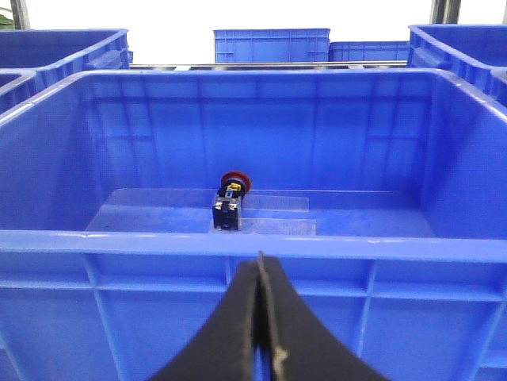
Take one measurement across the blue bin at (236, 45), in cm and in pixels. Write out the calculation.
Physical size ~ 41.7 cm
Opposite edges: (215, 46), (328, 45)
Size in the image = sqrt((328 - 215)**2 + (46 - 45)**2) = 113 px
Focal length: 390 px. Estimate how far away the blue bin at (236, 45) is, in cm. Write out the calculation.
Depth = focal length * physical size / size in the image = 390 * 41.7 / 113 = 143.9 cm
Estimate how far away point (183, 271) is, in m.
0.194
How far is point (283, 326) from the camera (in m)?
0.078
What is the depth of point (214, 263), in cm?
19.0
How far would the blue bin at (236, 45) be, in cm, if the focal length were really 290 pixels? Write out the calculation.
Depth = focal length * physical size / size in the image = 290 * 41.7 / 113 = 107.0 cm
